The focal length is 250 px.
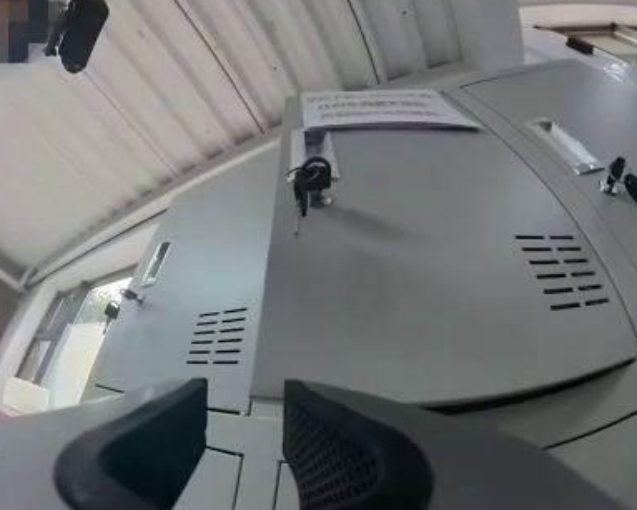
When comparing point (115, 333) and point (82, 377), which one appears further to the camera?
point (82, 377)

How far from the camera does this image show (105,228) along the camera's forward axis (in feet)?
5.498

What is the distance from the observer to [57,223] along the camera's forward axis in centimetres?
174.6

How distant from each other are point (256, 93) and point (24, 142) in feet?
6.471

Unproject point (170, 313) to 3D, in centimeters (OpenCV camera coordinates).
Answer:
(-18.8, 7.7, 28.1)

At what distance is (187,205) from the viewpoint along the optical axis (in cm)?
46.7

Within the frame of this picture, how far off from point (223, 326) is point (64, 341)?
113.45 inches

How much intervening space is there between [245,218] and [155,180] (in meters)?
1.734

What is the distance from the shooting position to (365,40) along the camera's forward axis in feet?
3.597

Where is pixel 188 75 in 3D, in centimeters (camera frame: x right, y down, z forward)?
(-65.8, -102.7, 111.1)

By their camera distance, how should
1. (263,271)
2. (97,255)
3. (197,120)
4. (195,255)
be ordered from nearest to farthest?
(263,271) < (195,255) < (197,120) < (97,255)

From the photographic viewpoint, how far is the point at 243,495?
0.135m

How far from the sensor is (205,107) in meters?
1.267

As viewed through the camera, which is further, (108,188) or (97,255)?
(97,255)

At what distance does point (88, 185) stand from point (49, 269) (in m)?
1.827

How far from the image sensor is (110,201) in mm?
1672

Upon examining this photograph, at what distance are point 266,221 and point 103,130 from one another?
1.798 meters

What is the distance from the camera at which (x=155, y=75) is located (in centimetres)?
105.9

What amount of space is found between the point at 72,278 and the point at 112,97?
2303mm

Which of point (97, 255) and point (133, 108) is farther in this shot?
point (97, 255)

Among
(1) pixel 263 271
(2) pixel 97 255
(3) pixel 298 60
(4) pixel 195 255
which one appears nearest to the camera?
(1) pixel 263 271

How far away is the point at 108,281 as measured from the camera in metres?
1.973

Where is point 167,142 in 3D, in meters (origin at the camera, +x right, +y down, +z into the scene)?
(-0.958, -0.775, 1.384)
